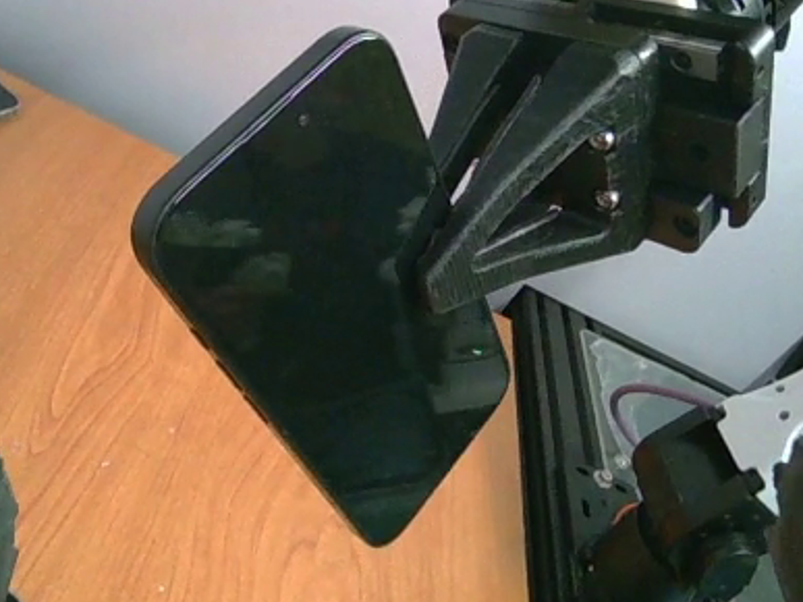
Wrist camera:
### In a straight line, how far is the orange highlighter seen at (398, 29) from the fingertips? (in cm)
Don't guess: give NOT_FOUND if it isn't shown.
NOT_FOUND

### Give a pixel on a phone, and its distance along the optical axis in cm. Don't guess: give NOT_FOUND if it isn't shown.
(322, 275), 18.3 cm

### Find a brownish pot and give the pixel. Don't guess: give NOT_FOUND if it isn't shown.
NOT_FOUND

